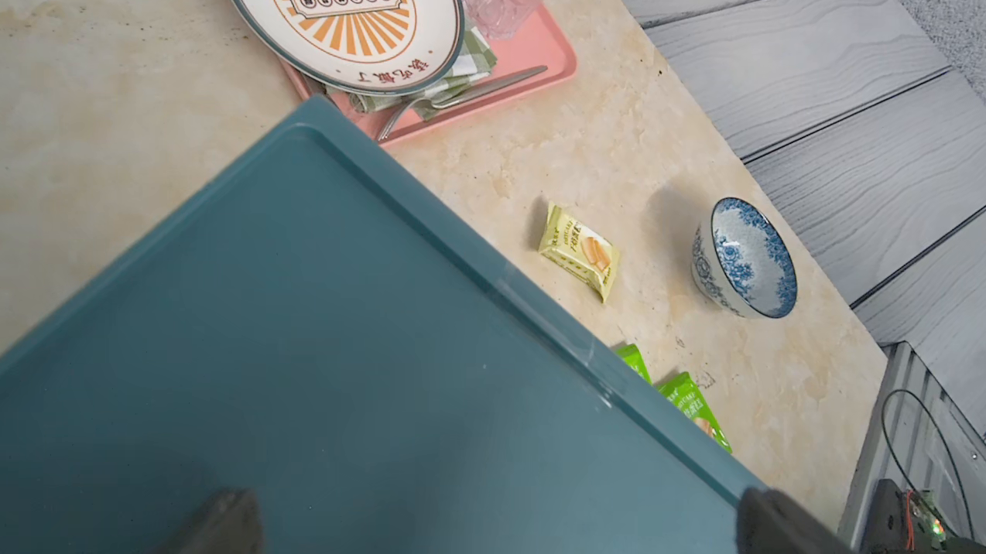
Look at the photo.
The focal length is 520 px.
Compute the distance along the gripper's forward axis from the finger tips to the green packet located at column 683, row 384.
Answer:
262 mm
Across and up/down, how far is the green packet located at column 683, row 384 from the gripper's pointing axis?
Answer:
right: 172 mm, down: 233 mm
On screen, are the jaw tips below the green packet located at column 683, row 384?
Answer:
yes
